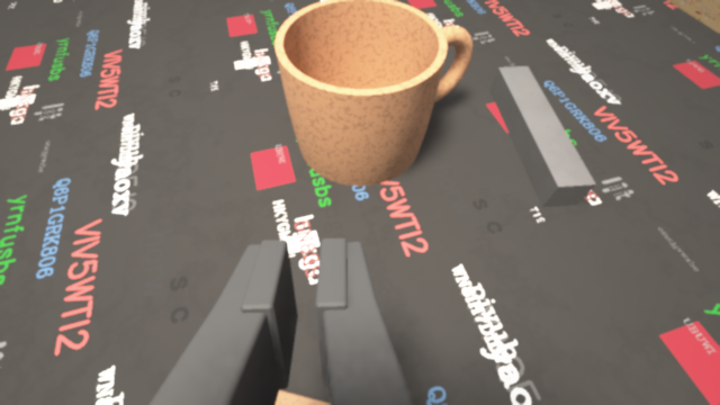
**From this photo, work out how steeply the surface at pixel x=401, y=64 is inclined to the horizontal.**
88°

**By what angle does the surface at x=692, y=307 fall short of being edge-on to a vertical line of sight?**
90°

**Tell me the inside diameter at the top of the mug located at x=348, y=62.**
0.076 m

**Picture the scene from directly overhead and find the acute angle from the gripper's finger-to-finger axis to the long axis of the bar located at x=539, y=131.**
87°

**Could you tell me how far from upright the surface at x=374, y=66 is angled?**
3°

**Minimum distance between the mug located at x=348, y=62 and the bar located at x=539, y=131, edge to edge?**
0.032 m

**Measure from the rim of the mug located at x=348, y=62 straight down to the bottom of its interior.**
0.060 m

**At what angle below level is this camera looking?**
56°

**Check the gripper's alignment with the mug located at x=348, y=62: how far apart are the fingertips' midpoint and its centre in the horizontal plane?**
0.133 m

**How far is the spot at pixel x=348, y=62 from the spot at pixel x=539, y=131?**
0.124 m

